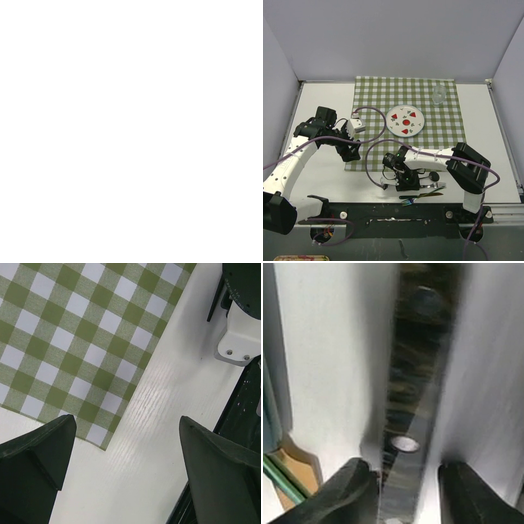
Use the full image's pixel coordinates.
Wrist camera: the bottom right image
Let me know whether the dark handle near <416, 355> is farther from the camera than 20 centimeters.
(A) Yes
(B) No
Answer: B
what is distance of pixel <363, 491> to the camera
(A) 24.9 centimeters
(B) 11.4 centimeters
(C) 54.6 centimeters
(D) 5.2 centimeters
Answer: B
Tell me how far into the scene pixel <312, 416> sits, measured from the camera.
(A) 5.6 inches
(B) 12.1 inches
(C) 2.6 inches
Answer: A
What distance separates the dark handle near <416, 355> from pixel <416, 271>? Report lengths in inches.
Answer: 0.8 inches.
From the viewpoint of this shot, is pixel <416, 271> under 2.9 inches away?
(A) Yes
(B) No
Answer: B
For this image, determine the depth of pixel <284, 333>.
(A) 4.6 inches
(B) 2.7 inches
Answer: A
